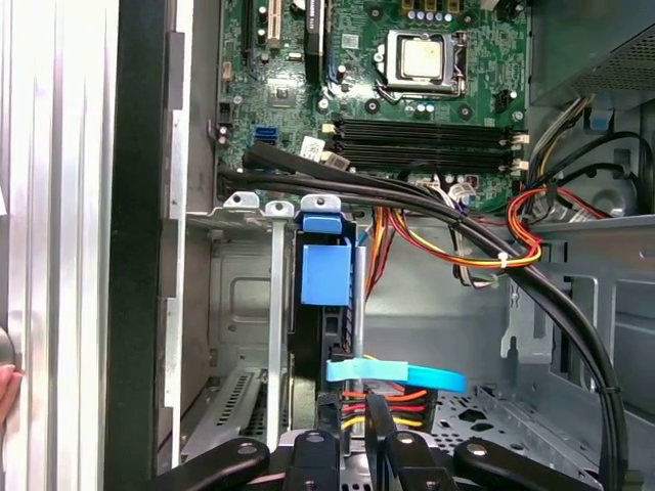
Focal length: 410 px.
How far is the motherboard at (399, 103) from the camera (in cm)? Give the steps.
Actual span ≈ 24.6 cm
Opposite edges: (218, 102), (524, 105)
Apparent span = √((524 - 218)² + (105 - 102)²) = 306 px
Distance from the camera = focal length × actual span / apparent span = 410 × 24.6 / 306 = 33.0 cm
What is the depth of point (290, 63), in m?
0.317
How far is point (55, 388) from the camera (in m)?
0.324
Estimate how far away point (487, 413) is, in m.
0.295
